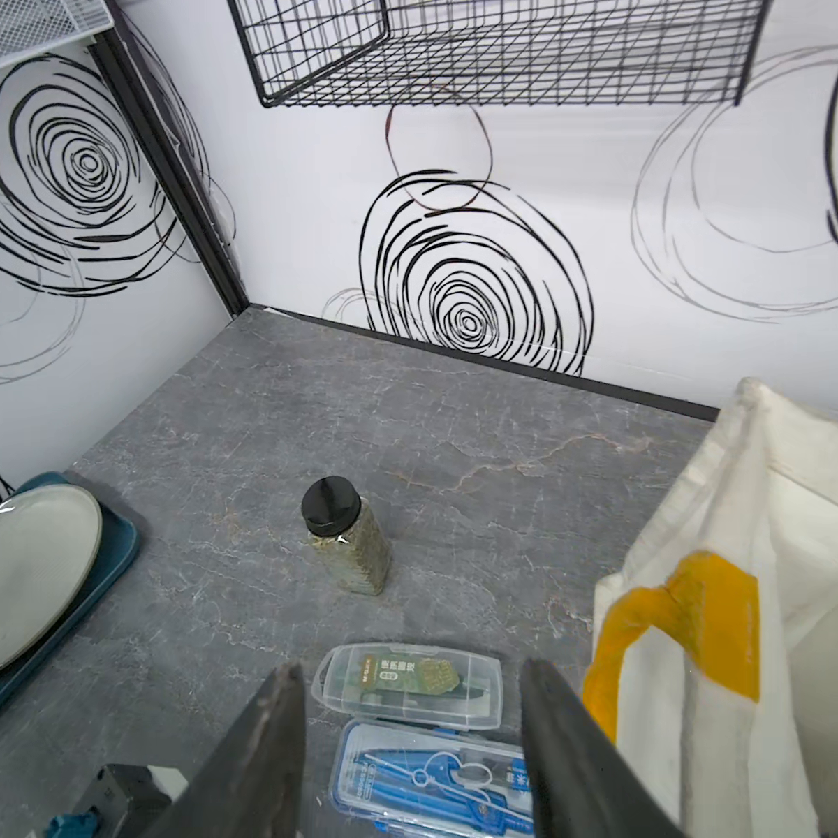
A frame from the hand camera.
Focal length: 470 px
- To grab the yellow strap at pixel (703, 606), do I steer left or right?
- Right.
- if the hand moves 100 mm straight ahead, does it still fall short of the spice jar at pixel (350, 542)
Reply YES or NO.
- YES.
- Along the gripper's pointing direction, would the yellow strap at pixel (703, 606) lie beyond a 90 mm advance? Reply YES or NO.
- NO.
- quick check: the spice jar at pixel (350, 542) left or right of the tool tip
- Left.
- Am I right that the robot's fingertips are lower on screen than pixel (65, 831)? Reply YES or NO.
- NO.
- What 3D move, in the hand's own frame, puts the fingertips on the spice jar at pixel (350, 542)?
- Left: 48 mm / down: 143 mm / forward: 207 mm.
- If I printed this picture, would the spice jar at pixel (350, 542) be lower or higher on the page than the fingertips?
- Higher.
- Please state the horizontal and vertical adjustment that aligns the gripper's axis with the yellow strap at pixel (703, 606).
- Right: 95 mm / down: 33 mm.
